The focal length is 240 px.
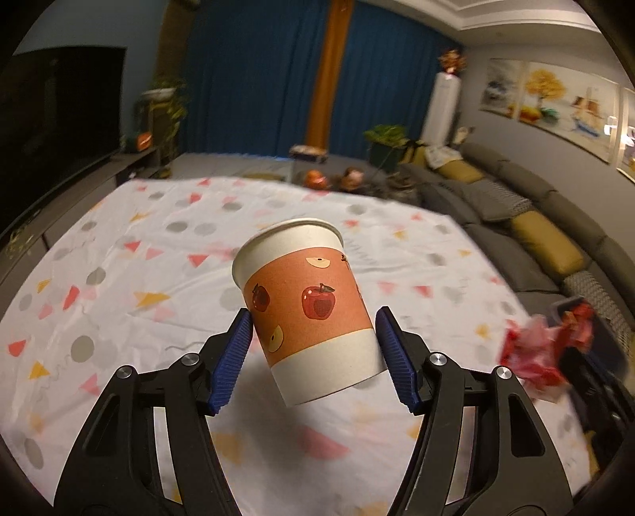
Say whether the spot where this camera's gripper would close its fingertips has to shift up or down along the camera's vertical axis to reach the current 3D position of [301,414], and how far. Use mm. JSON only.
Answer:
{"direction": "down", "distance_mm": 84}

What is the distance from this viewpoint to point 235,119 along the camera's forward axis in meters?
2.571

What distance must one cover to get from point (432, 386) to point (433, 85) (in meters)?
3.698

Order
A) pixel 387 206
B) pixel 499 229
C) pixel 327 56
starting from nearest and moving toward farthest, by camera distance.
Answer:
1. pixel 387 206
2. pixel 499 229
3. pixel 327 56

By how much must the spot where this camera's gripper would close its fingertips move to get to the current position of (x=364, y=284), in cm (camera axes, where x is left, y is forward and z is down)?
(-5.9, 15.0, 0.3)

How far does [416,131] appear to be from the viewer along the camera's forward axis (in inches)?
111.89

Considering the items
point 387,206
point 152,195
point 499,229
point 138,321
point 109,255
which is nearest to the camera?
point 138,321

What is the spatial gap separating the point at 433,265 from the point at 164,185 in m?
0.519

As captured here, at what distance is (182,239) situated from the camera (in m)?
0.286

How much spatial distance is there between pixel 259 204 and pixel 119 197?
0.293m

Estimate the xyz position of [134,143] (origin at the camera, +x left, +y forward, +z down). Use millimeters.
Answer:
(1355, 1301, -824)

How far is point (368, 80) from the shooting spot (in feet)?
7.961

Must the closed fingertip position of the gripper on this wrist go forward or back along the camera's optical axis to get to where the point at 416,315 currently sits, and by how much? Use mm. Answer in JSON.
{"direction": "forward", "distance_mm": 123}

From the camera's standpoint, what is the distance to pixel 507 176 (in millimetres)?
1654

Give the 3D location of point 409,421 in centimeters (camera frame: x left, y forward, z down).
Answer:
(-7.7, 15.0, 13.7)

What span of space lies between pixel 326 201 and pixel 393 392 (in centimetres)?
35.7

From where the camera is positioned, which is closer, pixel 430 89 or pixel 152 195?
pixel 152 195

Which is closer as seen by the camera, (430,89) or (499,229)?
(499,229)

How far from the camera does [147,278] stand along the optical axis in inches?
8.71

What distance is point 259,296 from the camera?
10.5 cm

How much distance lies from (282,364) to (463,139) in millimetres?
3424

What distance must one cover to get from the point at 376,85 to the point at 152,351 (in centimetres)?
332.5

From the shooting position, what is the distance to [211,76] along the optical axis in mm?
2191

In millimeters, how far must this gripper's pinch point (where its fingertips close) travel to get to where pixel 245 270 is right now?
45

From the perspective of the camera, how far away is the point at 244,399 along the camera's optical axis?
0.151m

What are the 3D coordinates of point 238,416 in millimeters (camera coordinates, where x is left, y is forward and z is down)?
(55, 138, 117)
